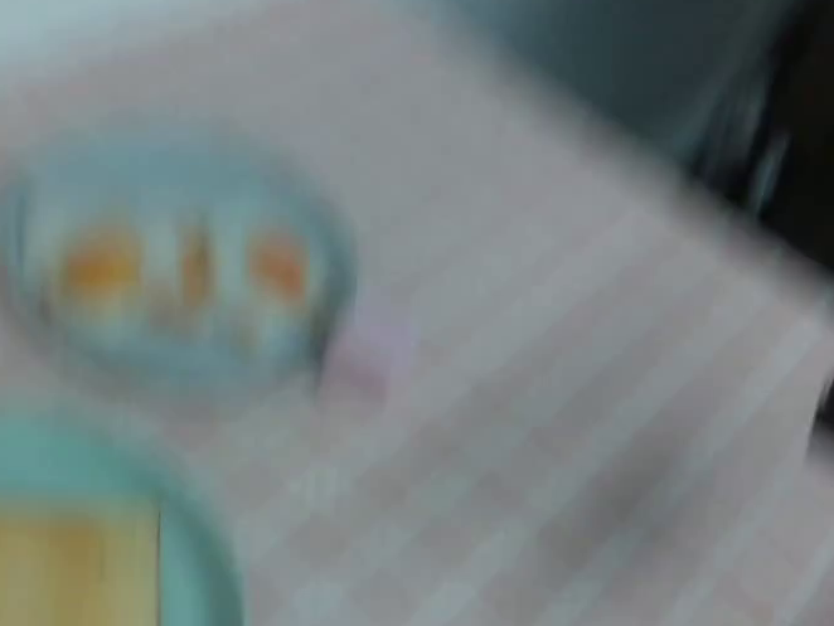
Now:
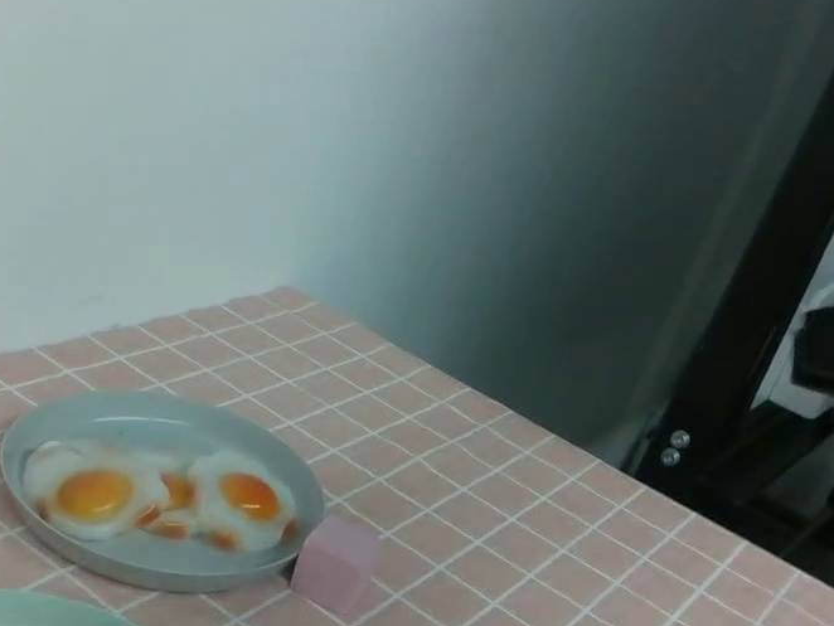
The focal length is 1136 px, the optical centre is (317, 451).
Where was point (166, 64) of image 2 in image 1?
out of view
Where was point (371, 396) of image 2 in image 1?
[424, 117]
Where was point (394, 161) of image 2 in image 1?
out of view
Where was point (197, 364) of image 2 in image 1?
[224, 84]
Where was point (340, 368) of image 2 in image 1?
[391, 80]
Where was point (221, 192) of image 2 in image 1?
out of view
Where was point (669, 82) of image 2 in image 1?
out of view
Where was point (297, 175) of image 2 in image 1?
out of view
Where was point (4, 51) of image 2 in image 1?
out of view
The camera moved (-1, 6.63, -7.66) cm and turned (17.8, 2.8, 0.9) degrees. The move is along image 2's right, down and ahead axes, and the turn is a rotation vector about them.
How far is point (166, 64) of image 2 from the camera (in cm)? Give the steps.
In image 1: out of view, so can't triangulate
Depth ≈ 71.6 cm
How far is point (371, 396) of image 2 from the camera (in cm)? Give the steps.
In image 1: (424, 117)
Lens distortion: small
Corrected for the turn = (424, 117) rotated by (-17.8, -2.8, -0.9) degrees = (362, 478)
Shift in y = 478 − 396 = 82 px
Pixels from centre = 478 − 451 = 27 px
Depth = (focal length × move down − pixels from centre × move ahead) / shift = (1136 × 6.63 − 27 × (-7.66)) / 82 = (7531.68 − (-206.82)) / 82 = 7738.5 / 82 = 94.4 cm
